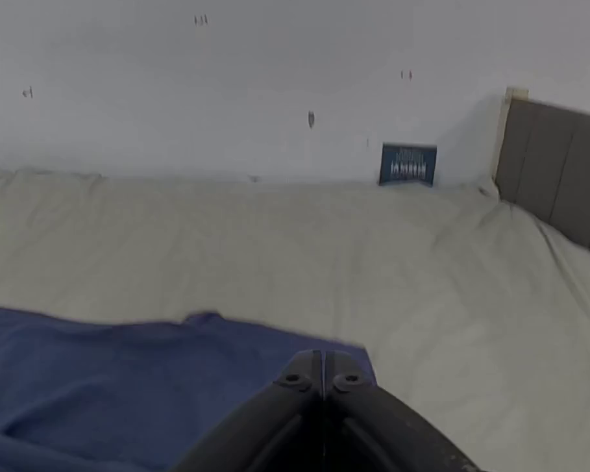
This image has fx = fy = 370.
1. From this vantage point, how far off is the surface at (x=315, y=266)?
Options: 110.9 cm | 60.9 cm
60.9 cm
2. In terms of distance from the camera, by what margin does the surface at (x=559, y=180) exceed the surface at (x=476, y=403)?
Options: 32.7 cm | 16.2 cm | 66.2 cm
32.7 cm
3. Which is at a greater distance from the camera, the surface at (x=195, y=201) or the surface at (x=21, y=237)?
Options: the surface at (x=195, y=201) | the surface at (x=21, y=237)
the surface at (x=195, y=201)
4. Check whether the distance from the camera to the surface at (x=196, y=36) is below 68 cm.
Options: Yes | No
No
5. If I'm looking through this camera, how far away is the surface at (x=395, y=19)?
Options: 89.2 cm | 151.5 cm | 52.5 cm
89.2 cm
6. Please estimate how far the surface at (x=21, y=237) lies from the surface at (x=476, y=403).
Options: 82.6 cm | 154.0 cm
82.6 cm
